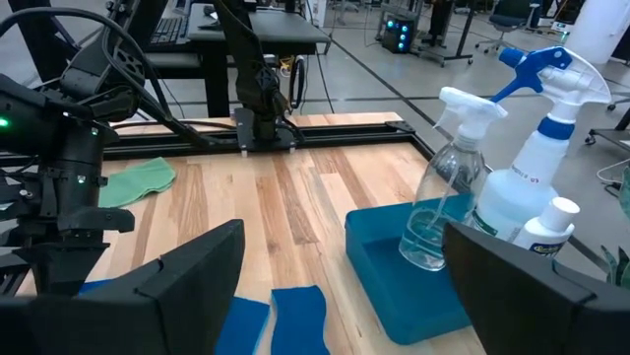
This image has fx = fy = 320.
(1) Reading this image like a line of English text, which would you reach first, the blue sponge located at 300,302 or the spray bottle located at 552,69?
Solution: the blue sponge
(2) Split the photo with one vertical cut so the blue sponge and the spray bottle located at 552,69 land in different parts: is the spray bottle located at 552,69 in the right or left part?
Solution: right
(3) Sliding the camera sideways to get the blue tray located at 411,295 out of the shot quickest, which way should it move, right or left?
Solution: left
